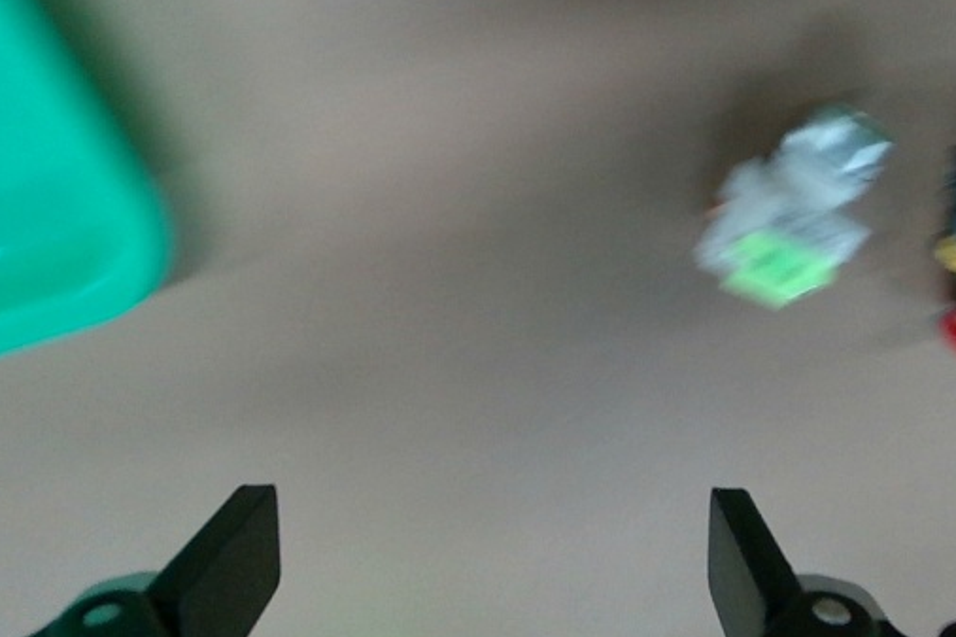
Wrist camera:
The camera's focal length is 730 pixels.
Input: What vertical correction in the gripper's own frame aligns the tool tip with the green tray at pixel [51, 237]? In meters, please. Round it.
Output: Up 0.05 m.
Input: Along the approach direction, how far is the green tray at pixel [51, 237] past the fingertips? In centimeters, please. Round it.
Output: Approx. 10 cm.
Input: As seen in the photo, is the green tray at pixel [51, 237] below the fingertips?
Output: No.
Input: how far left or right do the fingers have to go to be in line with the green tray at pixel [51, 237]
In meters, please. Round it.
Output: Left 0.17 m.
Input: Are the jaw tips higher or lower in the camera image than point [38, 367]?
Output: Lower.
